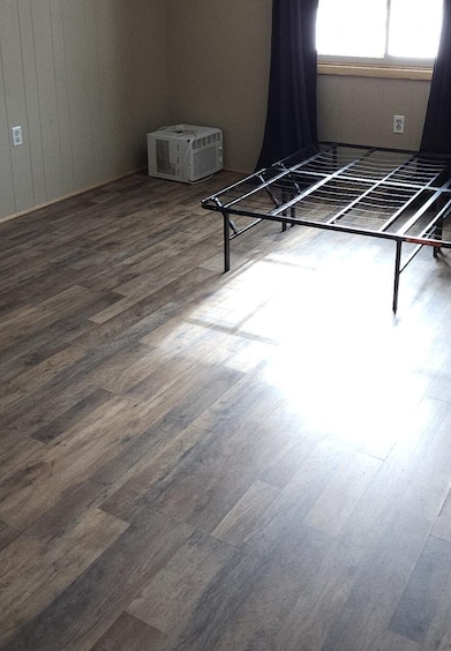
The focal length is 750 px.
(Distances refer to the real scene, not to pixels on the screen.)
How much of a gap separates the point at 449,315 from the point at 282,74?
8.15 feet

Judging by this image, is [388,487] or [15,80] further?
[15,80]

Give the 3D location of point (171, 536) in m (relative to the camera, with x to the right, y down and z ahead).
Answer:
(-0.15, 0.57, 2.10)

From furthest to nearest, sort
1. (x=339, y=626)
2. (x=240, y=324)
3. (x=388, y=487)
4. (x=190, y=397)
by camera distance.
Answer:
(x=240, y=324) > (x=190, y=397) > (x=388, y=487) > (x=339, y=626)

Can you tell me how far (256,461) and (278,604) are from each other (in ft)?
1.91

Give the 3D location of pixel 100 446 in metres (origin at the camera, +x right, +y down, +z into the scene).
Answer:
(-0.41, 0.39, 2.49)

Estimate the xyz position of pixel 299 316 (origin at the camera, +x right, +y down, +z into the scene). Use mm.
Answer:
(333, -42, 3389)

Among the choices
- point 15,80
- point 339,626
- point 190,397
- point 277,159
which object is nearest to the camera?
point 339,626

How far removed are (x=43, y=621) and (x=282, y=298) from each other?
2.04 metres

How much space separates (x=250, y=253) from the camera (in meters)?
4.13

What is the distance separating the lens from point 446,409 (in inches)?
105

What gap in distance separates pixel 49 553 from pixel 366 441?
1.06 m

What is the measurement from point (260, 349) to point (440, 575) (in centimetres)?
132

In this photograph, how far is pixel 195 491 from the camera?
7.46ft

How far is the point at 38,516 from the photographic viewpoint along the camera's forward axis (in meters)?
2.18

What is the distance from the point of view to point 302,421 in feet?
8.55

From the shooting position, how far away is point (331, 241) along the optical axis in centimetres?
434

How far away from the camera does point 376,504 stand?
2.21 m

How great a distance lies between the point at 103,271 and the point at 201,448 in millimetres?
1663

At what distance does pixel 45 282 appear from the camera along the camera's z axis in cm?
377

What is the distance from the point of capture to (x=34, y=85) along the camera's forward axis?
4625 mm

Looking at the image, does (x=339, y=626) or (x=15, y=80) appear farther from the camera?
(x=15, y=80)

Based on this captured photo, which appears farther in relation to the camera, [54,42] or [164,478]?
[54,42]
